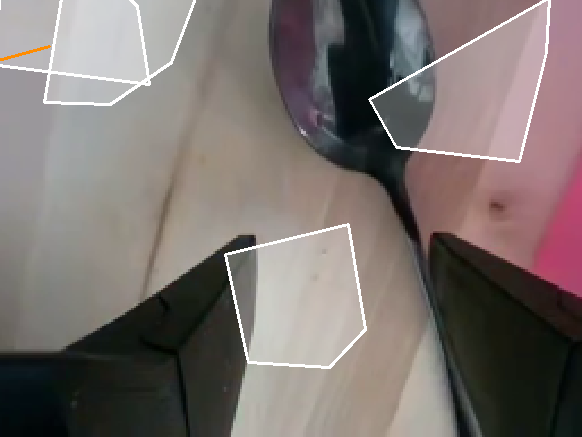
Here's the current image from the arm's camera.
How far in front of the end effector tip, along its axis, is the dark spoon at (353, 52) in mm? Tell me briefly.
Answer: Approx. 33 mm.
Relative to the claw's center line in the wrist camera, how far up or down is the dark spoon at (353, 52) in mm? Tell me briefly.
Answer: Moving 46 mm up aligns it.
